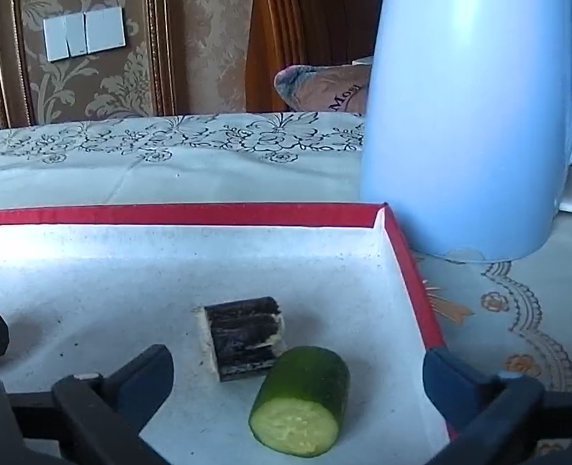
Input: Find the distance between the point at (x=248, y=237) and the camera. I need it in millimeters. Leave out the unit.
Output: 269
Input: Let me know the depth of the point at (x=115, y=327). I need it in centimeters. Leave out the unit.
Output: 22.5
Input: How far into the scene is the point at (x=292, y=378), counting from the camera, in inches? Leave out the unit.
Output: 6.2
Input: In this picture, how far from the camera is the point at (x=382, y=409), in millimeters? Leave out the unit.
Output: 180
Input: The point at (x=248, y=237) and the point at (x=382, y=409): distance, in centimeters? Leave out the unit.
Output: 13.0
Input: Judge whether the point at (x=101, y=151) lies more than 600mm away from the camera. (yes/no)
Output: no
